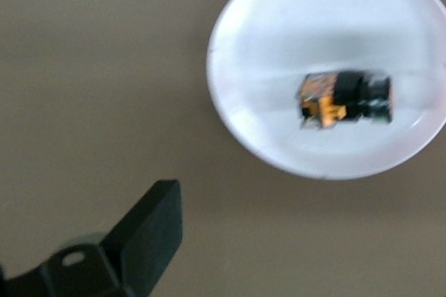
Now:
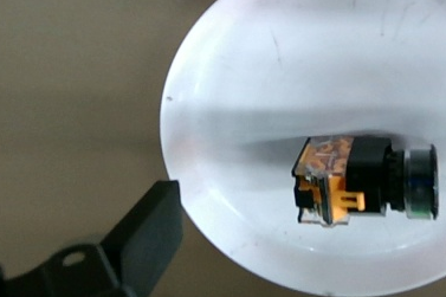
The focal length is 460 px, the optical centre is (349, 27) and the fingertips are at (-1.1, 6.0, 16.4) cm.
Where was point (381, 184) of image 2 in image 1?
[354, 100]
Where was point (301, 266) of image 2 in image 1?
[304, 158]
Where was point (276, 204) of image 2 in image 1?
[287, 117]
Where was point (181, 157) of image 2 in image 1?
[223, 89]
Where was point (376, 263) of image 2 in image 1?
[354, 155]
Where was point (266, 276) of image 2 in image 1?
[282, 167]
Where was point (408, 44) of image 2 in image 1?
[373, 9]
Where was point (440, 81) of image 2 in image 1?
[394, 32]
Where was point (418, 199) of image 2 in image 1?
[379, 110]
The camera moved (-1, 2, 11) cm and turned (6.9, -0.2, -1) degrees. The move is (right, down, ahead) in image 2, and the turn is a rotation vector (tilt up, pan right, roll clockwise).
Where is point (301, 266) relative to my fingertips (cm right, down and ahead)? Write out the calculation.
Match in image 1: (304, 158)
Lens distortion: small
Without the rotation = (304, 158) rotated by (-6.9, 0.2, 1) degrees = (301, 219)
Shift in y = 219 - 266 = -47 px
Pixels from centre = 219 - 27 = 192 px
Depth = (focal length * move down - pixels from centre * move ahead) / shift = (460 * 2 - 192 * 11) / (-47) = (920 - 2112) / (-47) = -1192 / (-47) = 25.4 cm
Right of the camera ≈ -2.7 cm
Down from the camera ≈ 13.4 cm
From the fingertips = (right, down, depth) - fingertips = (-2.7, 13.4, 25.4) - (-1.1, 6.0, 16.4) = (-1.6, 7.4, 9.0) cm
If I closed now, would that point be between the fingertips? no
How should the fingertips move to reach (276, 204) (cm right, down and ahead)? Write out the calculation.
Match in image 1: (287, 117)
Lens distortion: small
Without the rotation = (287, 117) rotated by (-6.9, 0.2, 1) degrees = (285, 175)
Shift in y = 175 - 204 = -29 px
Pixels from centre = 175 - 27 = 148 px
Depth = (focal length * move down - pixels from centre * move ahead) / shift = (460 * 2 - 148 * 11) / (-29) = (920 - 1628) / (-29) = -708 / (-29) = 24.4 cm
Right of the camera = (x - centre x) * depth / focal length = (276 - 349) * 24.4 / 460 = -3.9 cm
Down from the camera = (y - centre y) * depth / focal length = (204 - 27) * 24.4 / 460 = 9.4 cm
From the fingertips = (right, down, depth) - fingertips = (-3.9, 9.4, 24.4) - (-1.1, 6.0, 16.4) = (-2.8, 3.4, 8.0) cm
If I closed now, would that point be between the fingertips? no
